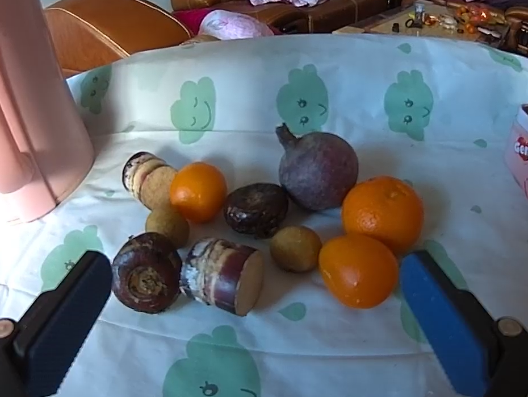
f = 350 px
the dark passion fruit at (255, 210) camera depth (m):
0.189
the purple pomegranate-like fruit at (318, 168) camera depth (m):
0.194
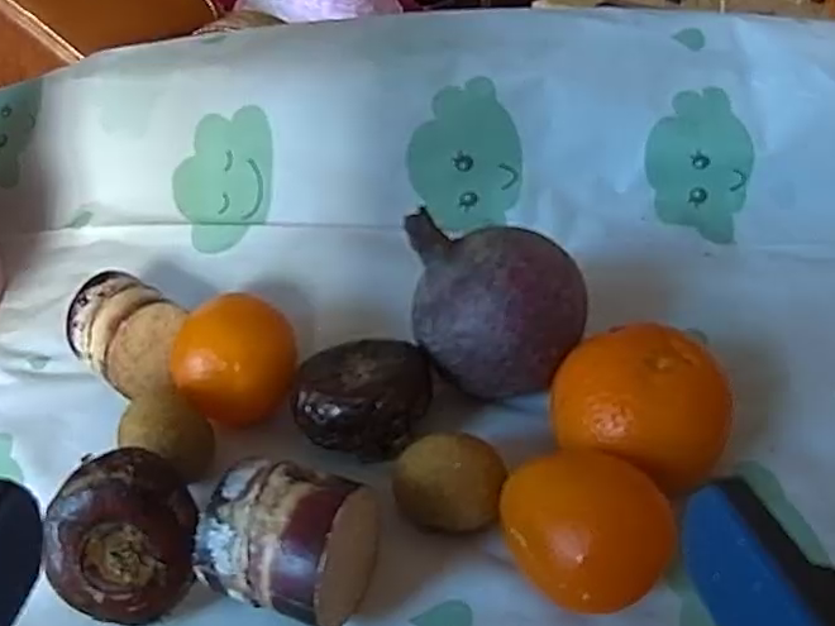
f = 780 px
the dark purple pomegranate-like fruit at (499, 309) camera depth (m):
0.196
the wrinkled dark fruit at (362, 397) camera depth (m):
0.190
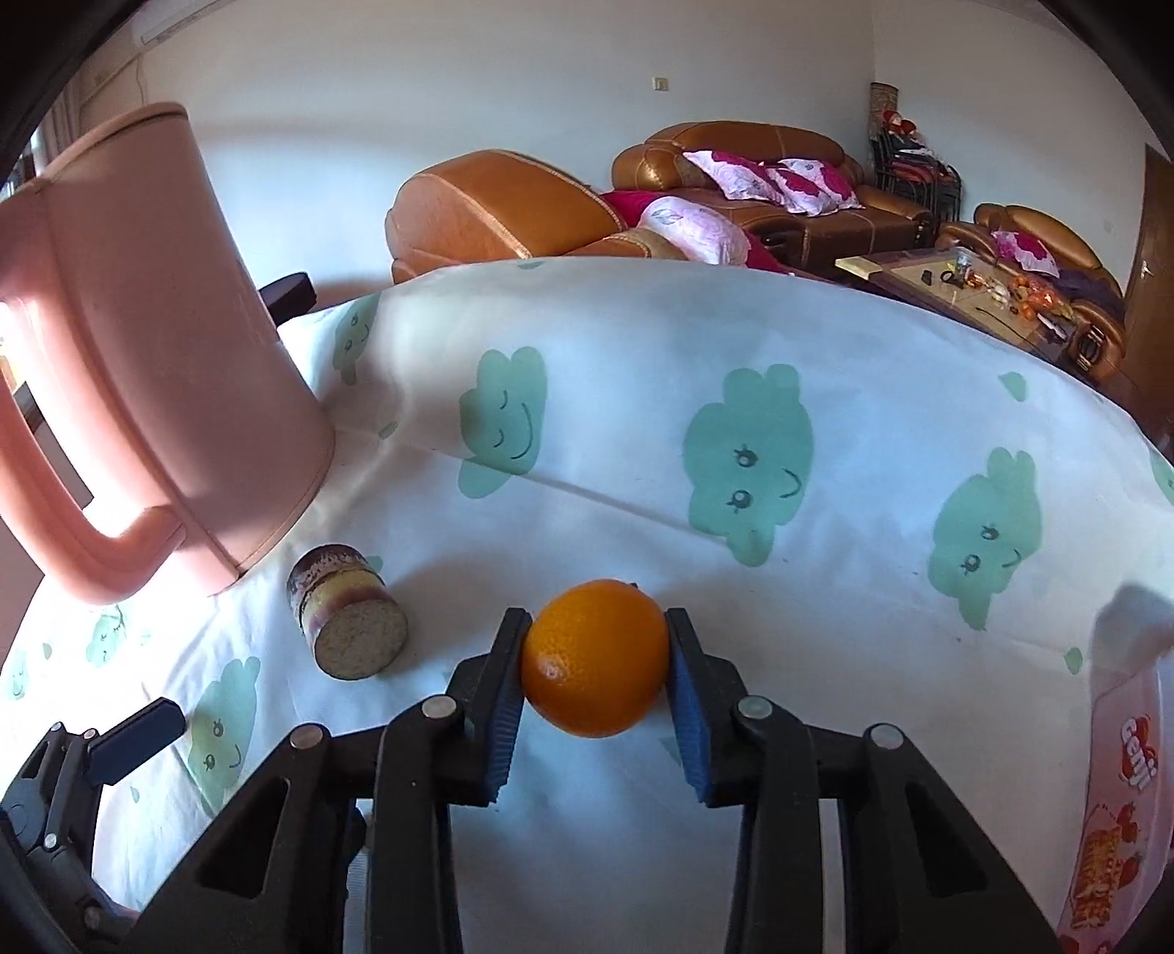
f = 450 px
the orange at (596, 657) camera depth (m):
0.094
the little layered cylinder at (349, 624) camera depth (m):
0.115
